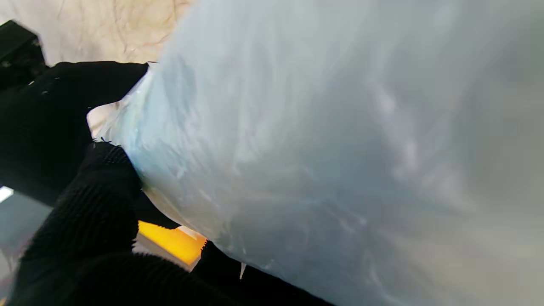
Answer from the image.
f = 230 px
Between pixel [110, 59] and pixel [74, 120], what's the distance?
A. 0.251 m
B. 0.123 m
B. 0.123 m
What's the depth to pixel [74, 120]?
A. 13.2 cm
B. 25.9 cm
A. 13.2 cm
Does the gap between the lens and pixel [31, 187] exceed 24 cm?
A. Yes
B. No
B. No
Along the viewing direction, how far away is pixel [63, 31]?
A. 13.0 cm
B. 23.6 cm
B. 23.6 cm
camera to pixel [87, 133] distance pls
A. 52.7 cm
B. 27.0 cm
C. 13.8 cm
C. 13.8 cm
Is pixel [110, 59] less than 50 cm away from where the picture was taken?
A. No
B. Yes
B. Yes
